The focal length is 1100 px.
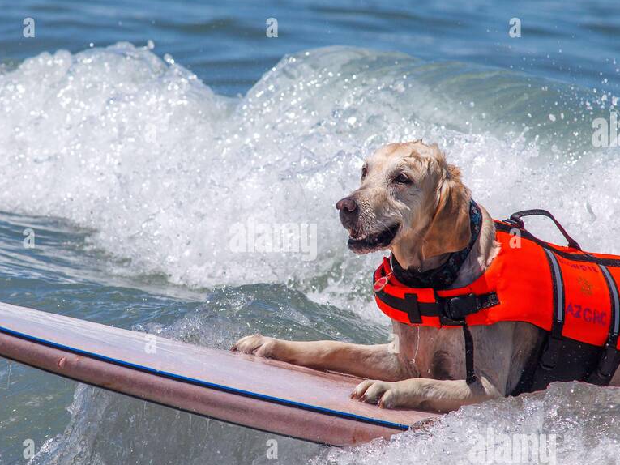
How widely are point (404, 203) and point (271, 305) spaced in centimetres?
251

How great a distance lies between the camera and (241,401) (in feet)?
13.2

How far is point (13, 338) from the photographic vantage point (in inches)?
158

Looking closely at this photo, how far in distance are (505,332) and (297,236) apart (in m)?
4.09

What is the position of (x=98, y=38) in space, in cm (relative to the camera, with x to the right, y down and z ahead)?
(-246, -225, 1285)

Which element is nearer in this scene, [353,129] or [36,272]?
[36,272]

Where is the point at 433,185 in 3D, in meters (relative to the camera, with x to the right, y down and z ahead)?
(0.47, -0.18, 4.21)

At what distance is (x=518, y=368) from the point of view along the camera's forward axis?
4.40 meters

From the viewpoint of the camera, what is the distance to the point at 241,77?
11824mm

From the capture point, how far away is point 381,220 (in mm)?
4106

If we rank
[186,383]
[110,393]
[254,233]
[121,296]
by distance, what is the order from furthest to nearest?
[254,233], [121,296], [110,393], [186,383]

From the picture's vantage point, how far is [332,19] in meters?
13.8

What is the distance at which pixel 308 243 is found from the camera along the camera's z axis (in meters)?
8.17

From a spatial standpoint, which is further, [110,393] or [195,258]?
[195,258]

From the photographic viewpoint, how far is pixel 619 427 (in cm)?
430

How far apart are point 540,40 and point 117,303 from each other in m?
7.32

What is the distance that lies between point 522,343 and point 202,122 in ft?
20.6

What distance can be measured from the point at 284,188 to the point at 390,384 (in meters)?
4.50

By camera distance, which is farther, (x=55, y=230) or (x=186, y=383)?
(x=55, y=230)

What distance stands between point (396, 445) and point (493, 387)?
47 cm

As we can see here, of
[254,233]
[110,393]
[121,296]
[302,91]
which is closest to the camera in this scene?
[110,393]

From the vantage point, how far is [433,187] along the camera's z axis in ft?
13.8

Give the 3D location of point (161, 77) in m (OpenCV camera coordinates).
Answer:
(-1.45, -1.52, 10.85)
